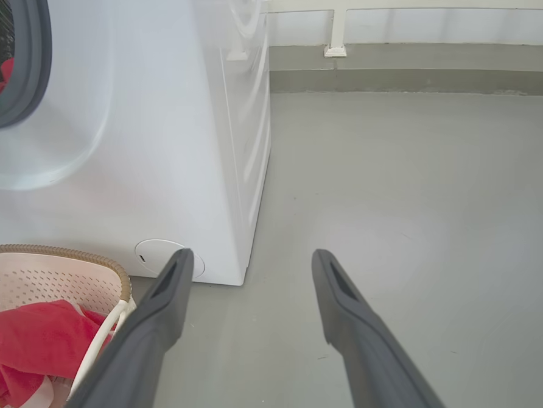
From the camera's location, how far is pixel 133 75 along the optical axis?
0.827ft

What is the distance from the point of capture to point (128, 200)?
0.35 meters

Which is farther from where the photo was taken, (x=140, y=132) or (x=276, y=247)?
(x=276, y=247)

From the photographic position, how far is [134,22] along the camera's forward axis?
226 millimetres

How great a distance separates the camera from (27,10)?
237mm

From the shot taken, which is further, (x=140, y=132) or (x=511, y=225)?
(x=511, y=225)

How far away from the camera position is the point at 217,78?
28.3 cm

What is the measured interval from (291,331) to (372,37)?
1.09m

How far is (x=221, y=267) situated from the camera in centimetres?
43.5

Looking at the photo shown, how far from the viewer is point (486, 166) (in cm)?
72.6

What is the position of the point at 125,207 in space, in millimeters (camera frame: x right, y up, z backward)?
(-186, -4, -365)

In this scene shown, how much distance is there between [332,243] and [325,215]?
74mm

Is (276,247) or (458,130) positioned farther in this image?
(458,130)

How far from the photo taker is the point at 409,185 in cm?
68.7

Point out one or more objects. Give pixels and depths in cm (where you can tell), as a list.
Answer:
- low white rail (431, 3)
- washing machine (145, 142): 29.6 cm
- concrete kerb (431, 69): 96.7 cm

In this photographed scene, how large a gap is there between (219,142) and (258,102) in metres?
0.28

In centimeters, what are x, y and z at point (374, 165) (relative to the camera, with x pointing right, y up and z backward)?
(24.1, 8.9, -74.6)

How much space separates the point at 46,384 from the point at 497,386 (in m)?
0.59
